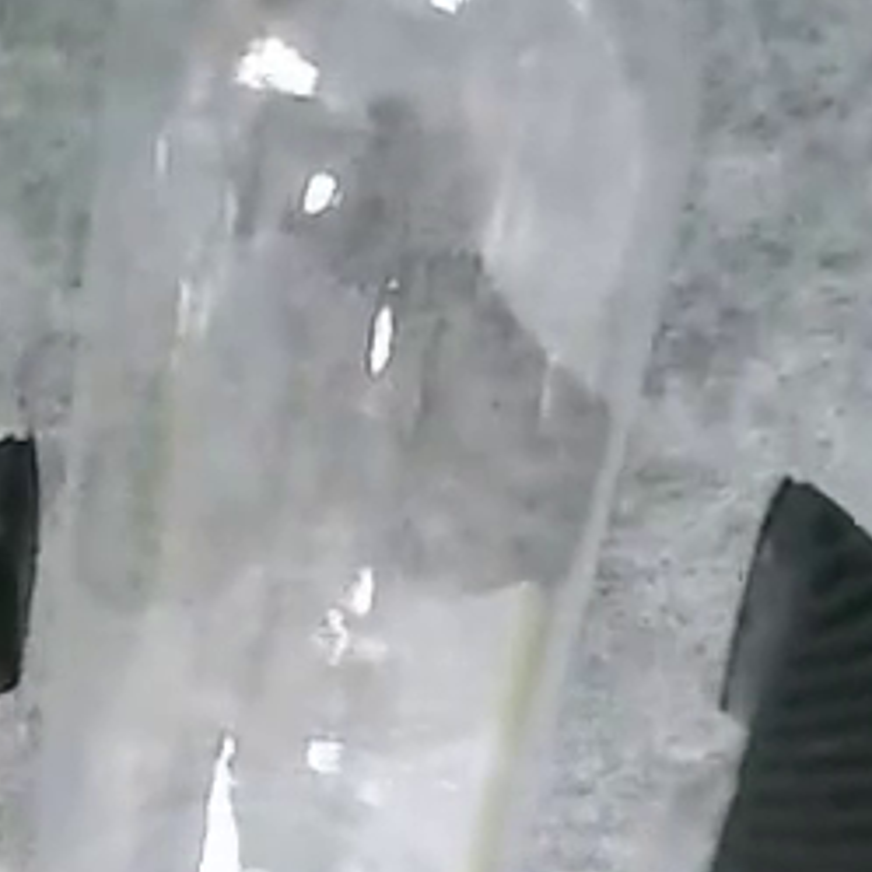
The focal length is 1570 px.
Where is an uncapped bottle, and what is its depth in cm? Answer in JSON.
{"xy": [376, 180], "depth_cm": 13.4}
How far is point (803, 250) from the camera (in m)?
0.14
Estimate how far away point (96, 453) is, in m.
0.14
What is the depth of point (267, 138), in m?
0.14
